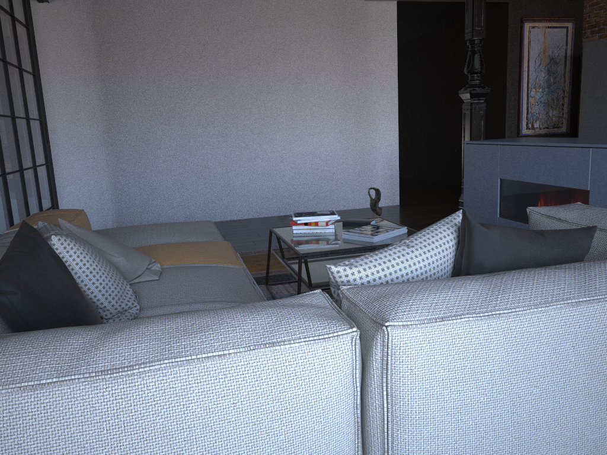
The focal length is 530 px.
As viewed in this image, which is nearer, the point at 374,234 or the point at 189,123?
the point at 374,234

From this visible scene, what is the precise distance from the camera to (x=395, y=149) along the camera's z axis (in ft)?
21.3

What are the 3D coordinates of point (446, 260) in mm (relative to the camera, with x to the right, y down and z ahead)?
(383, 79, 1413)

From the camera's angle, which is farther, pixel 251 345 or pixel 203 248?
pixel 203 248

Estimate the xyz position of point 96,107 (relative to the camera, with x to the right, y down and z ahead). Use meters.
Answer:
(-2.18, -1.30, 5.55)

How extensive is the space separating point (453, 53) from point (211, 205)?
4440 millimetres

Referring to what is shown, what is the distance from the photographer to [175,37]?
5628 mm

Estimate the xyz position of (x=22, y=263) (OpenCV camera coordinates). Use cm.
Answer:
(-77, 9, 143)

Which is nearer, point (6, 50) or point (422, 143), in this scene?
point (6, 50)

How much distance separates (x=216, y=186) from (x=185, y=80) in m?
1.20

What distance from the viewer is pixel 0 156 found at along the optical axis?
3.33 metres

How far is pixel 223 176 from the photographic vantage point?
602 centimetres

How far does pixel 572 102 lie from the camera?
7011 millimetres

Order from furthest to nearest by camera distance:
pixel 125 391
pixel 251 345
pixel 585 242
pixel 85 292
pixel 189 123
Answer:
pixel 189 123 → pixel 85 292 → pixel 585 242 → pixel 251 345 → pixel 125 391

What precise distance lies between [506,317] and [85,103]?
17.8ft

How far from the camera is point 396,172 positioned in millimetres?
6545

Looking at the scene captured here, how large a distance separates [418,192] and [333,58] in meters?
2.54

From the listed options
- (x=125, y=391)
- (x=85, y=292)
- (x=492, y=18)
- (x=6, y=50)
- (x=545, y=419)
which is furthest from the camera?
(x=492, y=18)

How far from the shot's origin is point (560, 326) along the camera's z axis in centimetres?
109

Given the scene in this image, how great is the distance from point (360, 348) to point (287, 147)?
5.26 meters

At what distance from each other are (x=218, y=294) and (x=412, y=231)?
1373 millimetres

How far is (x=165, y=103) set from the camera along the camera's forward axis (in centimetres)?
572

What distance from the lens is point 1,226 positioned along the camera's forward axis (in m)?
3.21
